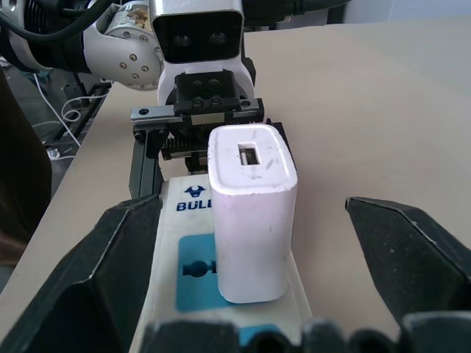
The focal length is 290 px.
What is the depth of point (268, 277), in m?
0.089
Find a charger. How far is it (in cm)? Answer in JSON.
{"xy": [250, 213], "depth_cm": 8.2}
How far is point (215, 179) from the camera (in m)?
0.084
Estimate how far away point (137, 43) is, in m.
0.228
